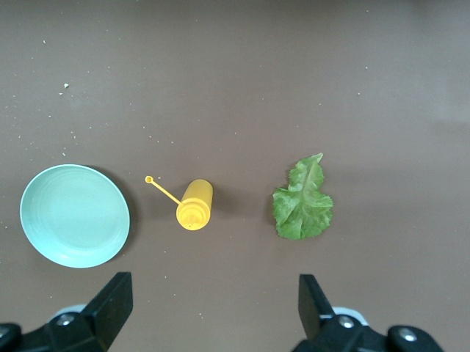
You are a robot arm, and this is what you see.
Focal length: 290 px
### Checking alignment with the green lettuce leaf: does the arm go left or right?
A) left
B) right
B

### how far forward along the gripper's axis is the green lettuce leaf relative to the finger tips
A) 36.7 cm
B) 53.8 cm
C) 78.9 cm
A

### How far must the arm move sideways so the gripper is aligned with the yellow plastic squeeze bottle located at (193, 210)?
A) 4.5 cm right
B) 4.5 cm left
B

